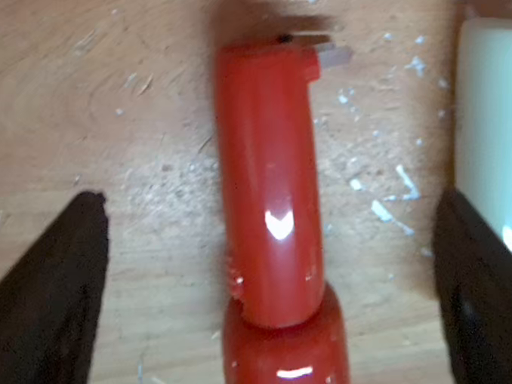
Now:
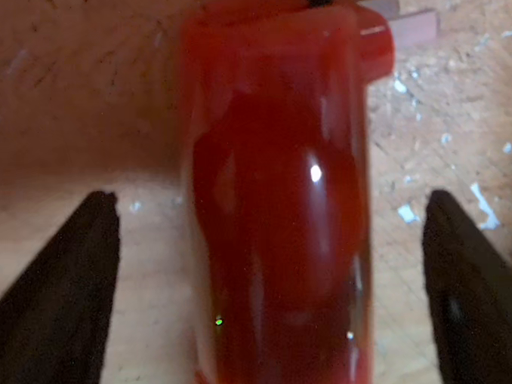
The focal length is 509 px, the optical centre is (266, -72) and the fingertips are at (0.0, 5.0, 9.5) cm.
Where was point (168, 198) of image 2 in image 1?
[209, 163]
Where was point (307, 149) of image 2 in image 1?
[274, 126]
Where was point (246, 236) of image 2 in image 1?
[247, 184]
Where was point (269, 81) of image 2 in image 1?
[253, 86]
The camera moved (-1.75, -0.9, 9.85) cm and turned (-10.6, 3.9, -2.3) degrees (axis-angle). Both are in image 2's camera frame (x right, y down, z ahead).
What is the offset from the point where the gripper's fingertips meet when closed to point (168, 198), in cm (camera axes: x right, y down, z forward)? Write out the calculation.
Same point in image 1: (209, 163)
Lens distortion: small
Corrected for the turn = (209, 163) rotated by (10.6, -3.9, 2.3) degrees = (171, 55)
Disparity in y = 55 - 198 = -143 px
Pixels from centre = 55 - (-72) = 127 px
Depth = (focal length * move down - pixels from centre * move ahead) / disparity = (509 * (-0.9) - 127 * 9.85) / (-143) = (-458.1 - 1250.95) / (-143) = -1709.05 / (-143) = 12.0 cm
Right of the camera ~ -2.3 cm
Down from the camera ~ 6.0 cm
Offset = (right, down, depth) - fingertips = (-2.3, 6.0, 12.0) - (0.0, 5.0, 9.5) = (-2.3, 1.0, 2.5) cm
Is that point where the fingertips would close? no
